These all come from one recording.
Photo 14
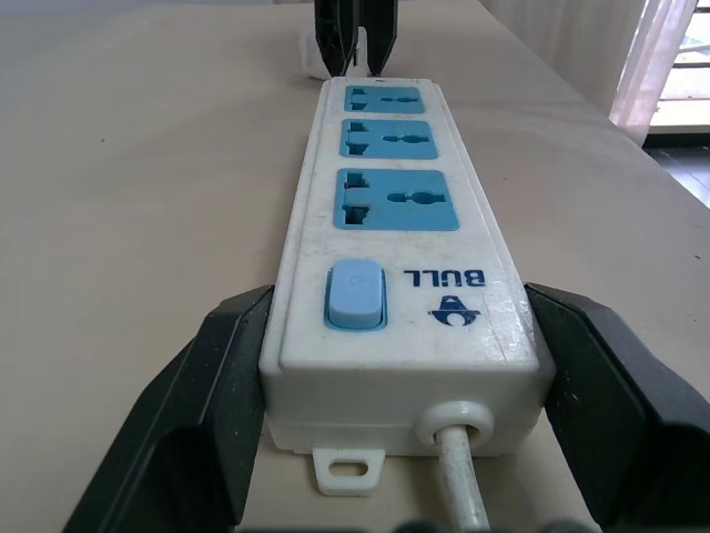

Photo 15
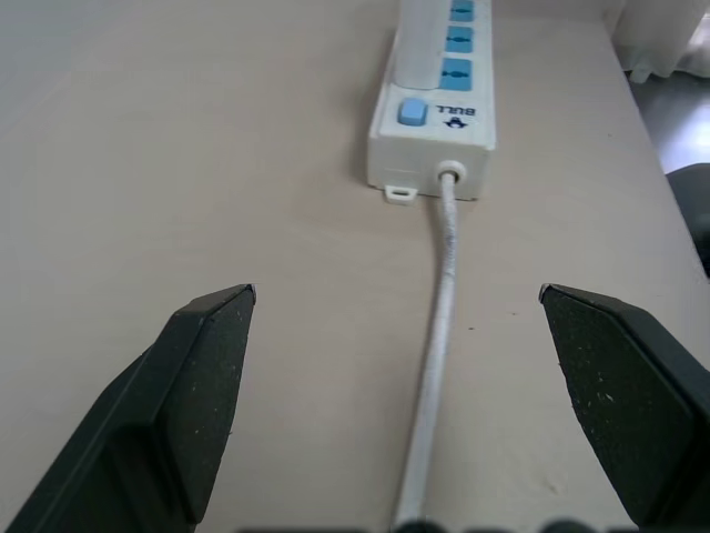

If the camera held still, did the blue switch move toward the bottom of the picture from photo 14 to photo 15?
no

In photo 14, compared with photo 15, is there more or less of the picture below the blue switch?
less

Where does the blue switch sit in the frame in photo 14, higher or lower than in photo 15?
lower

